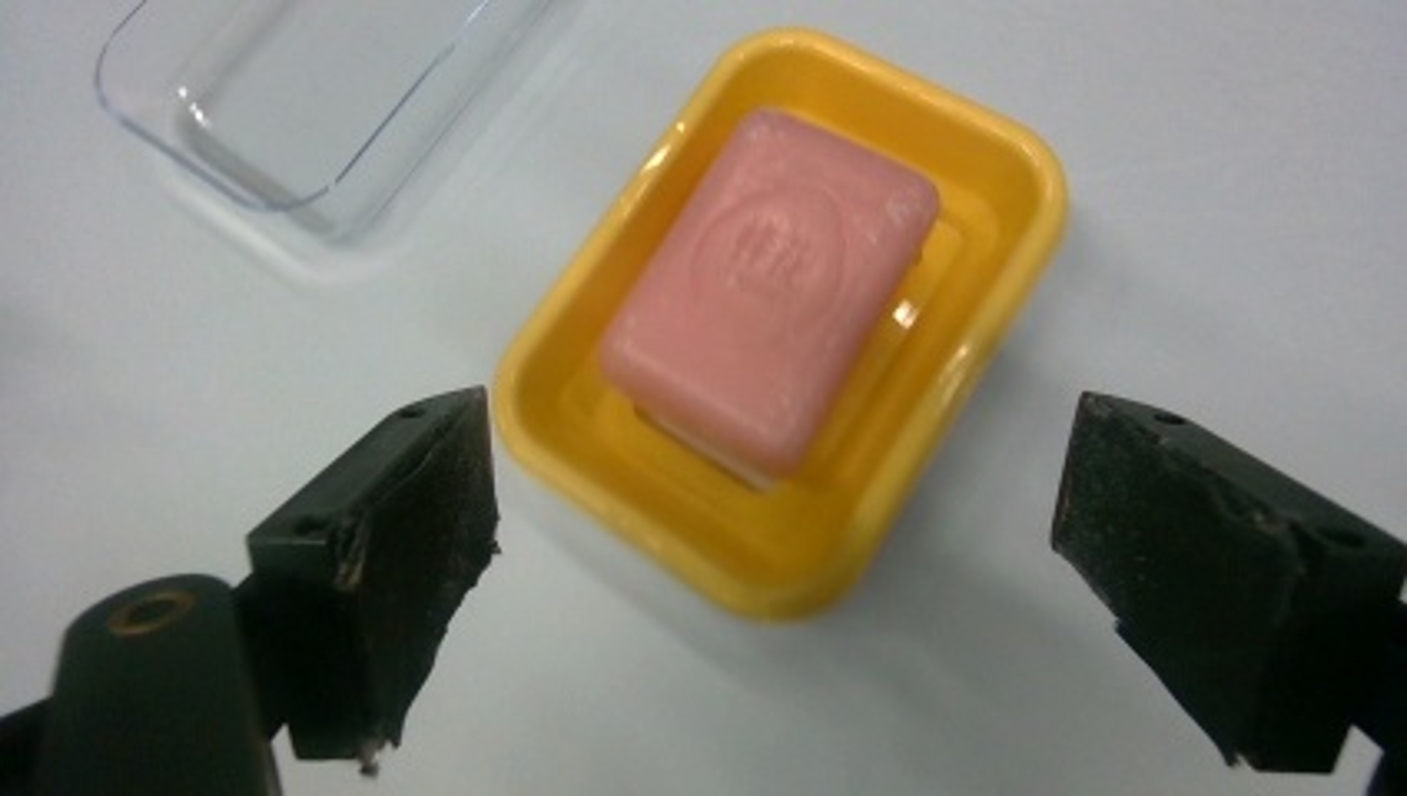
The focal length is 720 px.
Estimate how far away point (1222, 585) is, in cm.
6.9
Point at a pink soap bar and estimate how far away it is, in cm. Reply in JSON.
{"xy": [784, 257], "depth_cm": 16.1}
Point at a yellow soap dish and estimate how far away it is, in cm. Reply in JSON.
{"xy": [768, 548], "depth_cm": 16.6}
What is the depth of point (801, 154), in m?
0.167
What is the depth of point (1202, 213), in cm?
19.6
